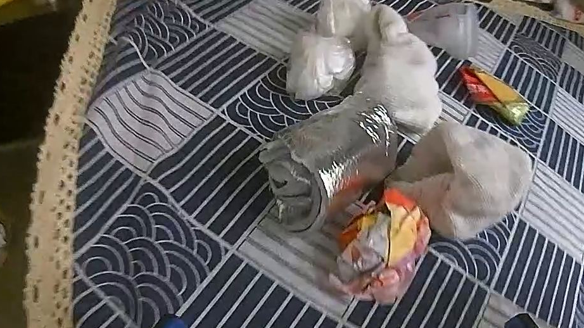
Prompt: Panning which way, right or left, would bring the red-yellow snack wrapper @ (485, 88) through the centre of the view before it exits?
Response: Right

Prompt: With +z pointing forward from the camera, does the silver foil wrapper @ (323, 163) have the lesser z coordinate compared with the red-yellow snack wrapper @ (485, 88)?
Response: Yes

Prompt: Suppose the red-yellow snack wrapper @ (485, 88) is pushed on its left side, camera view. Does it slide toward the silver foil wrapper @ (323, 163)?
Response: No

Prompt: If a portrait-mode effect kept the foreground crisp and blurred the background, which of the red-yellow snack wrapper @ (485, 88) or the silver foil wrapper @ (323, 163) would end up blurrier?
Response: The red-yellow snack wrapper

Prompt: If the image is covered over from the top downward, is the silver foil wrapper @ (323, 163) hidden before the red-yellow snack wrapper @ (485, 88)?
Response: No

